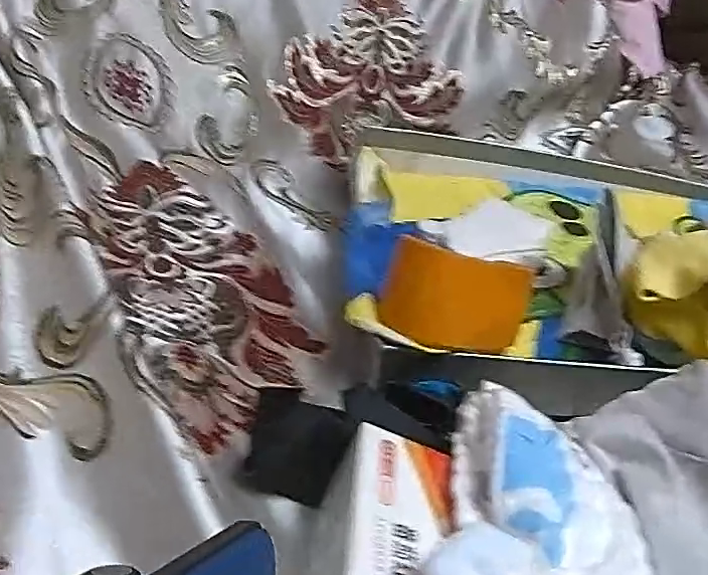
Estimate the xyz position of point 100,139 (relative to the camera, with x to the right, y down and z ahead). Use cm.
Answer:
(-15.1, -8.7, 41.9)

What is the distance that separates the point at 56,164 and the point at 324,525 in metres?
0.242

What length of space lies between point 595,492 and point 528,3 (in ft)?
1.809

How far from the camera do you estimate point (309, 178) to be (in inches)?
20.20

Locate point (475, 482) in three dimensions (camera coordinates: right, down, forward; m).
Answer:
(0.037, 0.060, 0.226)

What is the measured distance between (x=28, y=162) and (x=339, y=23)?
309 mm

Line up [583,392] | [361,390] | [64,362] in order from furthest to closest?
1. [583,392]
2. [361,390]
3. [64,362]

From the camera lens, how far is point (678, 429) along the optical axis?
0.841 ft

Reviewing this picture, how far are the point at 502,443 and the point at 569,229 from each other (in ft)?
1.050

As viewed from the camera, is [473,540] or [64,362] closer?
[473,540]

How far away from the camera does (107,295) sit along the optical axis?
0.283 meters

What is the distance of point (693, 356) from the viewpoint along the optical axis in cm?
35.8

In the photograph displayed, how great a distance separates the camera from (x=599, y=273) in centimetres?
40.2

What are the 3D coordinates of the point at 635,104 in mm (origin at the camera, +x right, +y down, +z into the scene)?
(269, -185, 689)

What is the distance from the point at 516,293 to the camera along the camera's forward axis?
1.145ft

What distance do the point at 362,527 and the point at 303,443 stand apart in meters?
0.061

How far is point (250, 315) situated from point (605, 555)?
0.669ft

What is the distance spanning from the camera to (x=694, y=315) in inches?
13.92

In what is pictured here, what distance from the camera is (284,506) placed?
26.2 centimetres

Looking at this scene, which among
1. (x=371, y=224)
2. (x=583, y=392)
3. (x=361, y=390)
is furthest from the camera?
(x=371, y=224)

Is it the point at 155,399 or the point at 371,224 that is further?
the point at 371,224

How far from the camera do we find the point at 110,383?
25.8cm

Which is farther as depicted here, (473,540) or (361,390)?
(361,390)
